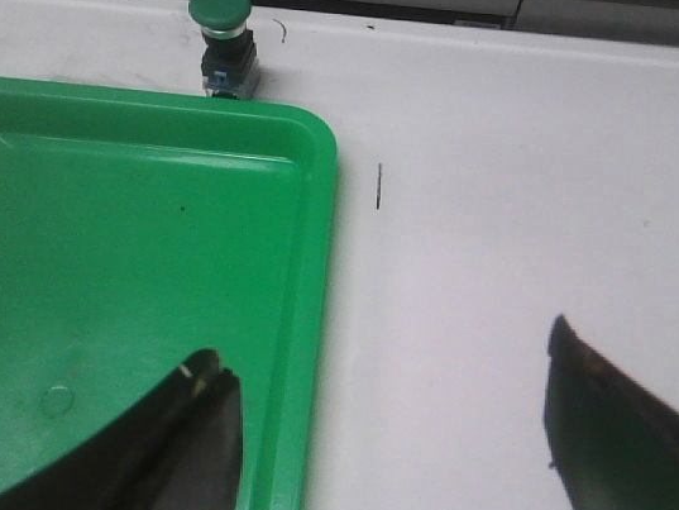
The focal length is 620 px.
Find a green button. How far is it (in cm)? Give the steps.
Location: (219, 6)
Endpoints: (189, 7), (250, 7)
Apparent span = 250 - 189 = 61 px
True span: about 3.7 cm
Depth = focal length * true span / apparent span = 620 * 3.7 / 61 = 37.6 cm
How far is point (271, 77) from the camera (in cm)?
46.1
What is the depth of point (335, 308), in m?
0.36
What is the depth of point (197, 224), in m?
0.39
